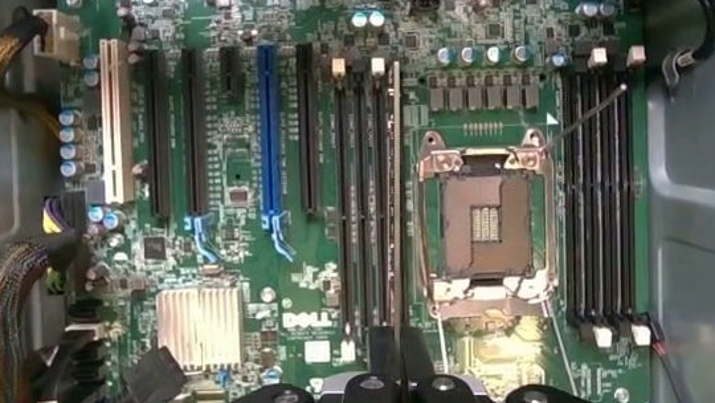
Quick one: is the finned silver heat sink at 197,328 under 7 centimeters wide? yep
